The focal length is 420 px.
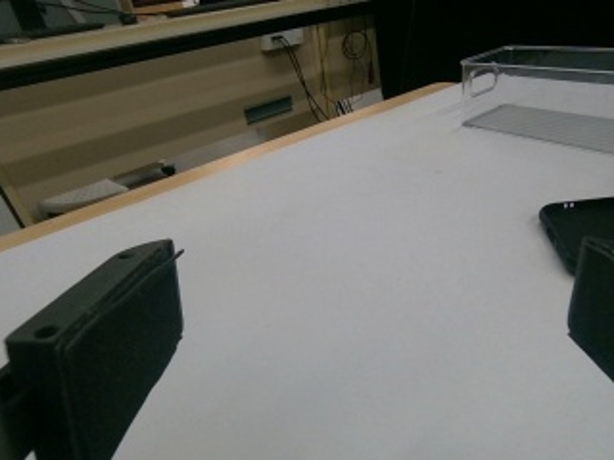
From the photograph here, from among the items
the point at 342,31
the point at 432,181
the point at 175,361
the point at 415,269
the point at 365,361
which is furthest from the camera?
the point at 342,31

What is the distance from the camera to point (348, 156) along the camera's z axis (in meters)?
0.458

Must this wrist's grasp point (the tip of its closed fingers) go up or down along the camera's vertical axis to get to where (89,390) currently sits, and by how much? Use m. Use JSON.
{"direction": "down", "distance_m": 0.017}

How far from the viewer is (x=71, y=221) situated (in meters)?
0.460

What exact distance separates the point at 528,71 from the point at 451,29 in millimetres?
1066

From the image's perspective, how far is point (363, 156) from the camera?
0.451m

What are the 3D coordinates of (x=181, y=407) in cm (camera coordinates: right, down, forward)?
(-6.1, 8.7, 20.6)

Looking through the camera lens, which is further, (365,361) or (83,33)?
(83,33)

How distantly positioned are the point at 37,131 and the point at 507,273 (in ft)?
4.563

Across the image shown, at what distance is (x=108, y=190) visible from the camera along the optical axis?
1.831m

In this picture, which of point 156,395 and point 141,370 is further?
point 156,395

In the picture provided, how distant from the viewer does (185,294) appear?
28.6cm

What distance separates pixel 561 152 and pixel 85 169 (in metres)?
1.373

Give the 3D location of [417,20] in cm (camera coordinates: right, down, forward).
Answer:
(38.3, -72.7, 141.5)

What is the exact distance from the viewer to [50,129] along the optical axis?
1.270 metres

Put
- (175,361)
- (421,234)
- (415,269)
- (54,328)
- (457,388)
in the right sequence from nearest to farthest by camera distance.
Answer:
(54,328), (457,388), (175,361), (415,269), (421,234)

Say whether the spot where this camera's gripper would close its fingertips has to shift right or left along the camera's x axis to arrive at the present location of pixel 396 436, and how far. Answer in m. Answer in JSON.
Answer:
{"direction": "right", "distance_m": 0.022}

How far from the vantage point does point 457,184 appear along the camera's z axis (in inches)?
14.19

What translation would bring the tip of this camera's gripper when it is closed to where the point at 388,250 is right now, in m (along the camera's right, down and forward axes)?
(0.042, 0.007, 0.180)

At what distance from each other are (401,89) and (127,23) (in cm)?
99.6

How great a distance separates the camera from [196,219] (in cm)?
38.1

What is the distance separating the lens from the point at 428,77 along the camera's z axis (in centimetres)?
147.6

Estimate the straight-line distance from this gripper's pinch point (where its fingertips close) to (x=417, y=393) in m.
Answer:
0.109

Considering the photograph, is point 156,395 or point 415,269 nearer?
point 156,395

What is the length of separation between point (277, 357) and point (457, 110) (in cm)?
44.9

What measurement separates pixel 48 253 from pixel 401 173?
1.058 feet

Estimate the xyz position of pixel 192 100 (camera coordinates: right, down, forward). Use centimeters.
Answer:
(-39.5, -45.1, 147.0)
